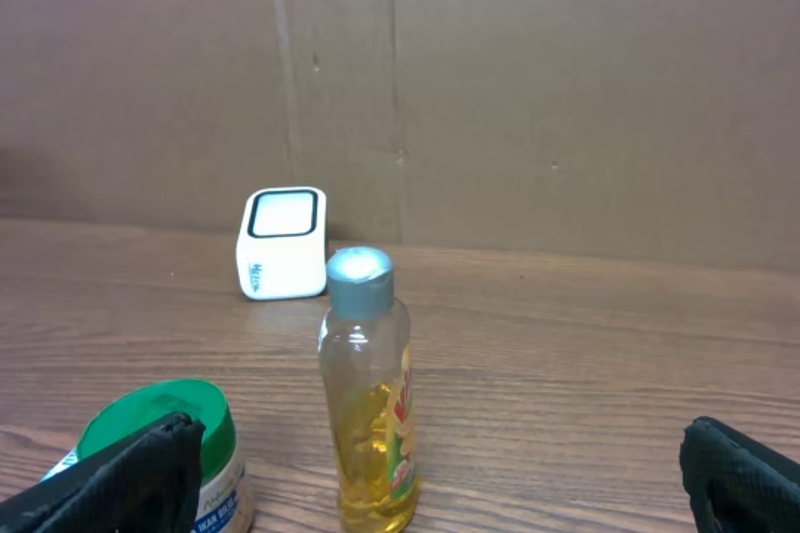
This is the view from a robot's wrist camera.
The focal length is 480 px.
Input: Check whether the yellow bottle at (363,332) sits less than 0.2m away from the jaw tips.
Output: yes
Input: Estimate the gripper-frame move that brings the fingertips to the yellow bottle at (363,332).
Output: 0.043m to the left, then 0.051m down, then 0.120m forward
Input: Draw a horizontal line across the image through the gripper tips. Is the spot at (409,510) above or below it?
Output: below
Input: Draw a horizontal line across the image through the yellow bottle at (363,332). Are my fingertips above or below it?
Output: below
